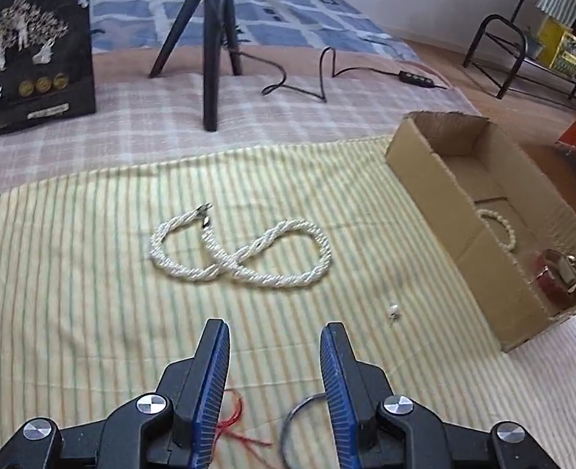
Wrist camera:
[INFO] true distance pixel (353,112) to pixel (44,399): 459 mm.
[INFO] pixel (114,155) depth estimate: 330 mm.
[INFO] closer to viewer pixel (341,363) vs pixel (127,17): Pixel (341,363).
[INFO] pixel (284,272) depth estimate: 294 mm.
[INFO] nearest pick (pixel (44,399), pixel (427,301)): Pixel (44,399).
[INFO] pixel (353,112) camera depth: 478 mm.
